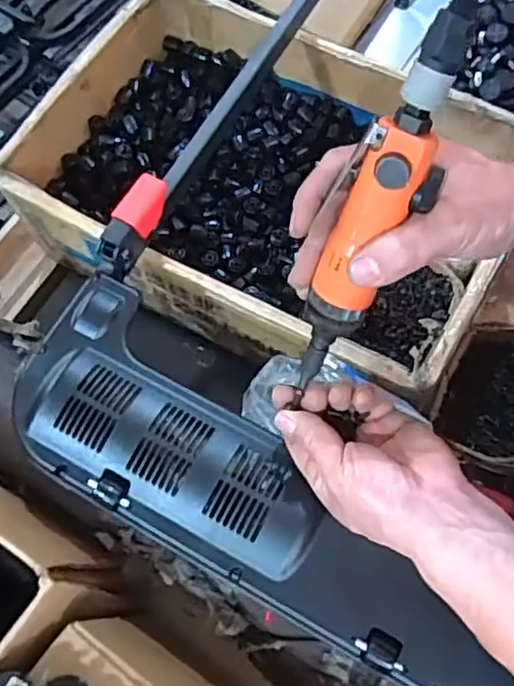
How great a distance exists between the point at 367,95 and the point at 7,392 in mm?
535

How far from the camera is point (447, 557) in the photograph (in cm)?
41.2

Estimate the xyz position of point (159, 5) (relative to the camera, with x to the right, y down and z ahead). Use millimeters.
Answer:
(-124, -429, 824)

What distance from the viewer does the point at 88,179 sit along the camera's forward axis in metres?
0.79

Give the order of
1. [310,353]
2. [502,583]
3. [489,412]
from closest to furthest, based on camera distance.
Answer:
[502,583] < [310,353] < [489,412]

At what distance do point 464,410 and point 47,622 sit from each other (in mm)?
492

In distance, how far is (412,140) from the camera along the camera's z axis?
0.35 m

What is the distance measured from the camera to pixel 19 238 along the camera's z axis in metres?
0.94

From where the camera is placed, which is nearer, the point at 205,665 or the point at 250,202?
the point at 205,665

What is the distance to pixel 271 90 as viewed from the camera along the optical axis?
848 millimetres

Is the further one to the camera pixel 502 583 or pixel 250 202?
pixel 250 202

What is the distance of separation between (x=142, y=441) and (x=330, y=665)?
0.23 metres

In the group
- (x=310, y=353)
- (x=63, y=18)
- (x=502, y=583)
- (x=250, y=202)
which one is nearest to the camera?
(x=502, y=583)

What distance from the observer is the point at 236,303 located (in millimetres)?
644

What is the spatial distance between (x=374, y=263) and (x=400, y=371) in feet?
0.80

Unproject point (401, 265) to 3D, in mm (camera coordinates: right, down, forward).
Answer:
(84, -45, 376)

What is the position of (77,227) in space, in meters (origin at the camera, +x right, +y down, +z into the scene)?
(-0.185, -0.119, 0.679)

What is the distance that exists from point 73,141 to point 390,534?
611mm

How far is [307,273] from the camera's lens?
425 mm

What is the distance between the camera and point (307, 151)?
32.21 inches

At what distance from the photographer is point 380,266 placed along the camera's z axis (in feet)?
1.24

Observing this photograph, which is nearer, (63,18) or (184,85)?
(184,85)

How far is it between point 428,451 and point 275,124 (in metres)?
0.53
